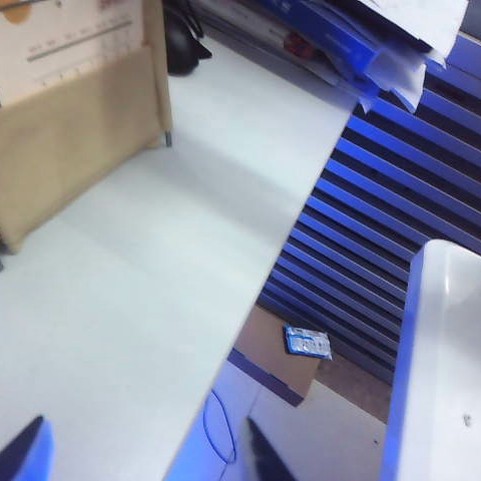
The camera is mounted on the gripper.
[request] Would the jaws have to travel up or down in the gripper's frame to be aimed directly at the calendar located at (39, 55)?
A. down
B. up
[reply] B
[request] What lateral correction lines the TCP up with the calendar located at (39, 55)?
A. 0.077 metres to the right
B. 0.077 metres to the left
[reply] B
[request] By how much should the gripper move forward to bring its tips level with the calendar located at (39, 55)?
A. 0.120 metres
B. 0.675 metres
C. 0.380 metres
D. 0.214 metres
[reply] D
